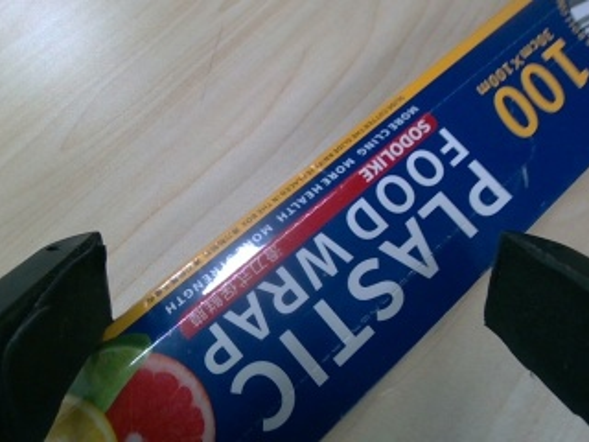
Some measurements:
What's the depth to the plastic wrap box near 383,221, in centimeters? 9.8 cm.
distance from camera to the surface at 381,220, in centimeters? 9.8 cm.
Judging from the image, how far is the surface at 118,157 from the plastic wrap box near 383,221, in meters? 0.115 m.
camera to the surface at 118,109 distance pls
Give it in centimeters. 16.7 cm.
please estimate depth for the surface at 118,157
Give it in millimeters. 159 mm.
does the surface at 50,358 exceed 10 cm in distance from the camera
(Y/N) N.
